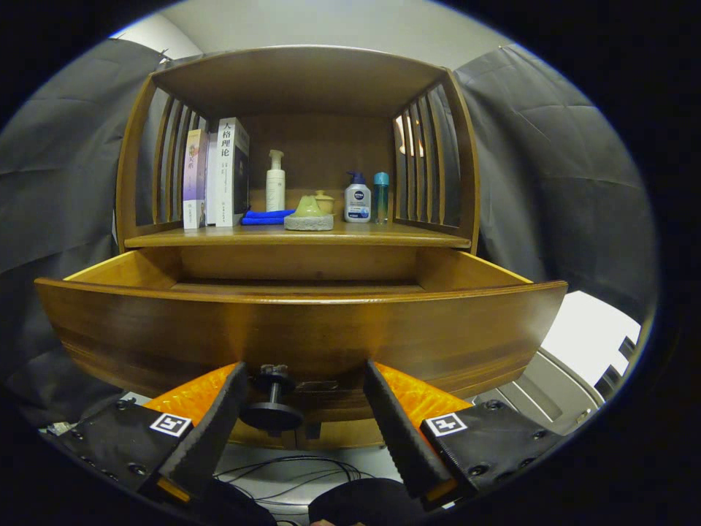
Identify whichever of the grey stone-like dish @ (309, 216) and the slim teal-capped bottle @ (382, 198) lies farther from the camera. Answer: It's the slim teal-capped bottle.
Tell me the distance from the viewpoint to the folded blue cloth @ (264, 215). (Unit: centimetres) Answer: Roughly 43.9 cm.
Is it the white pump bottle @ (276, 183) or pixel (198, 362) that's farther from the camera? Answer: The white pump bottle @ (276, 183) sits farther back.
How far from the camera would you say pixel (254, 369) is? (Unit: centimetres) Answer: It's 12.3 cm away.
